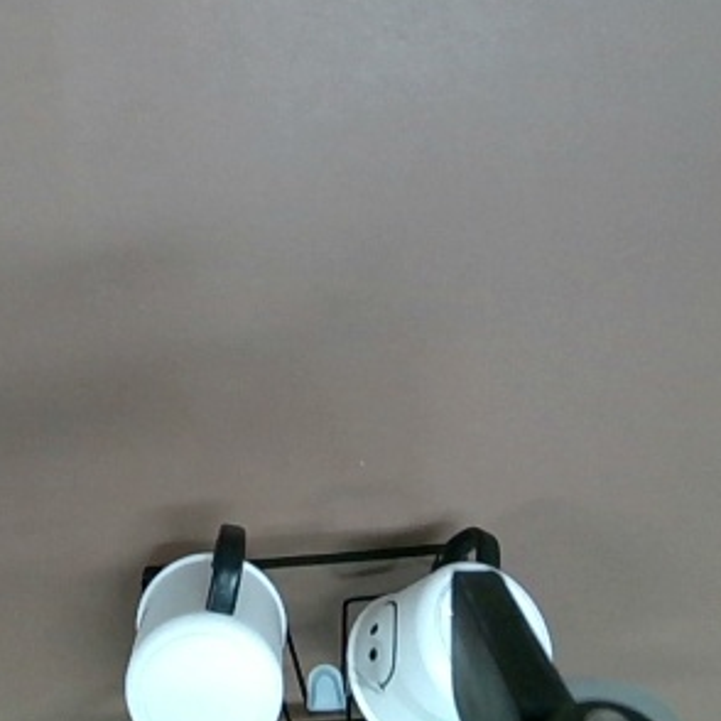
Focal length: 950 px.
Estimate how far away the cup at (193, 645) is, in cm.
53.2
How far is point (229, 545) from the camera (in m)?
0.552
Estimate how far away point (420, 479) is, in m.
0.643
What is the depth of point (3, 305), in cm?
63.0
